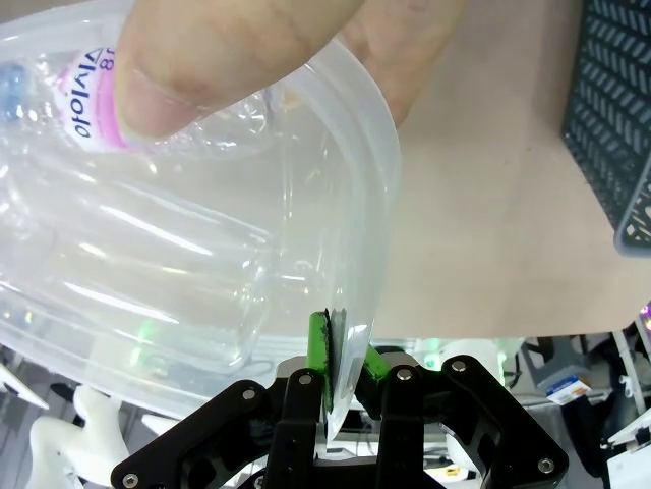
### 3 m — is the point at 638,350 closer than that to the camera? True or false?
True

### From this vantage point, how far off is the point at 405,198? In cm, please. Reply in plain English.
In this image, the depth of the point at 405,198 is roughly 32.6 cm.

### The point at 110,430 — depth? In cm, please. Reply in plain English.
The camera sees the point at 110,430 at a depth of 63.7 cm.

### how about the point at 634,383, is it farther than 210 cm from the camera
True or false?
False

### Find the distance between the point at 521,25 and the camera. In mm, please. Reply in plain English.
The depth of the point at 521,25 is 205 mm.

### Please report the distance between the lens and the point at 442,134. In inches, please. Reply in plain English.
In this image, the depth of the point at 442,134 is roughly 11.0 in.

